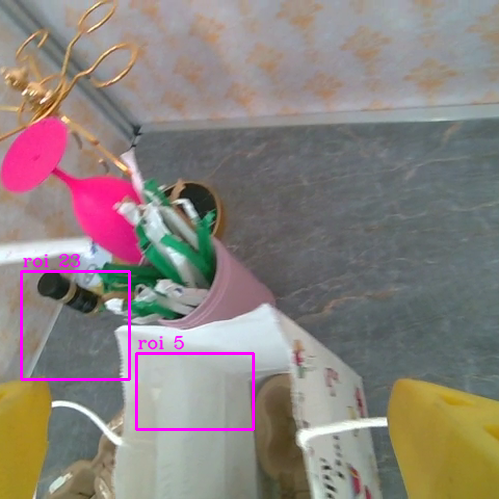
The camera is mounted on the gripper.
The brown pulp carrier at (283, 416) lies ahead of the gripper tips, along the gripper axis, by 9.6 inches.
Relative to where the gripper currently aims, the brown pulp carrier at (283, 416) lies 2.7 inches right and 11.1 inches down.
